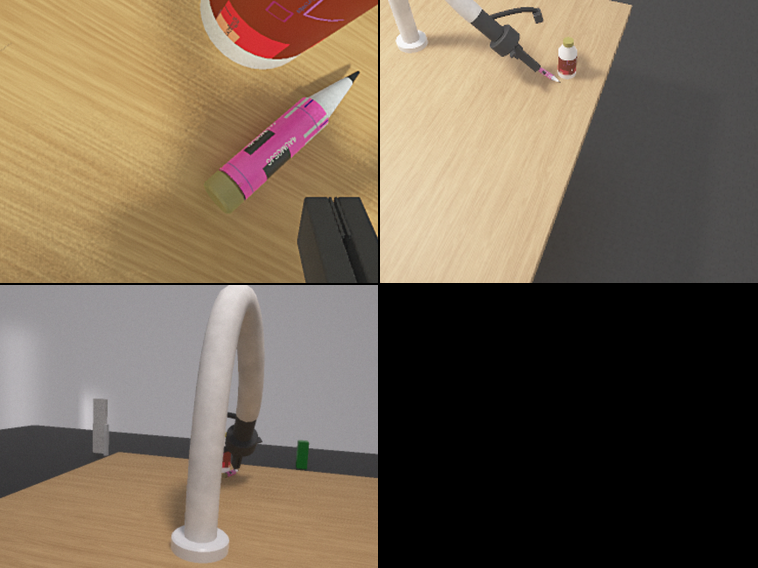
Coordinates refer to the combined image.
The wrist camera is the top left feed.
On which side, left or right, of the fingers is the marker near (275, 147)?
left
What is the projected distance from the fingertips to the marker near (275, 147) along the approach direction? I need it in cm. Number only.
3.0
